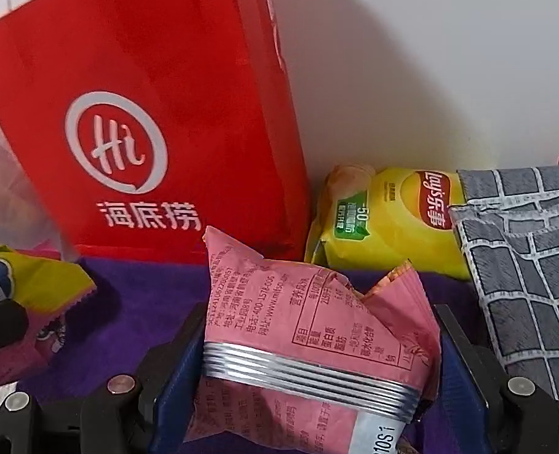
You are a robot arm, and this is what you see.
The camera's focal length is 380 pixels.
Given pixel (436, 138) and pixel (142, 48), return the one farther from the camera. pixel (436, 138)
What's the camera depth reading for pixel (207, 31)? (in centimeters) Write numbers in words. seventeen centimetres
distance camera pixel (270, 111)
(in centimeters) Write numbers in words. twenty-two centimetres
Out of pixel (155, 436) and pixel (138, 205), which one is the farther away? pixel (138, 205)
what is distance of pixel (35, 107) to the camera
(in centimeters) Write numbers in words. twenty-two centimetres
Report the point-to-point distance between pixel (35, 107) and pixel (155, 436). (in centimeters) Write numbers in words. twenty-five centimetres
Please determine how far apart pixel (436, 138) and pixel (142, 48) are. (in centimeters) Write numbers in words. twenty-seven centimetres
